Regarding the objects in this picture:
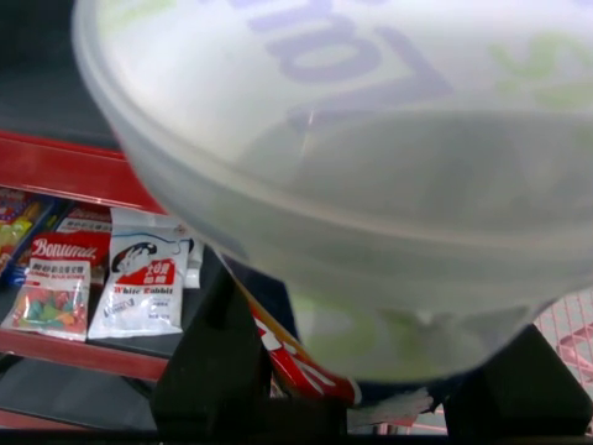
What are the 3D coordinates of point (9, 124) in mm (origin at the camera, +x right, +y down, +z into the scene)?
(-198, -68, 285)

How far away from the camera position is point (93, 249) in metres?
0.66

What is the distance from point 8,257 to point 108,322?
20.4cm

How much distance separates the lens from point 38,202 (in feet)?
2.38

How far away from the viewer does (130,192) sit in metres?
0.28

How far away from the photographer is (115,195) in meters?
0.29

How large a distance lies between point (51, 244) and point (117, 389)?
446 mm

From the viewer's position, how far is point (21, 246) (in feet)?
2.21

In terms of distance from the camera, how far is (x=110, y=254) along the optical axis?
2.145 feet

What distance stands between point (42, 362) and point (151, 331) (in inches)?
21.49

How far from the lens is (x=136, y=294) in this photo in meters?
0.62

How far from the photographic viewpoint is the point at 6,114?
291 mm

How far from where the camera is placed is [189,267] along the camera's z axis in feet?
2.16

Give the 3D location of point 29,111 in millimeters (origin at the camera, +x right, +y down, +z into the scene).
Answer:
(-191, -79, 294)

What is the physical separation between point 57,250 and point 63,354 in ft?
0.53

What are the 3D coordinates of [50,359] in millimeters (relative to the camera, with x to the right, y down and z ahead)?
(-378, 210, 631)
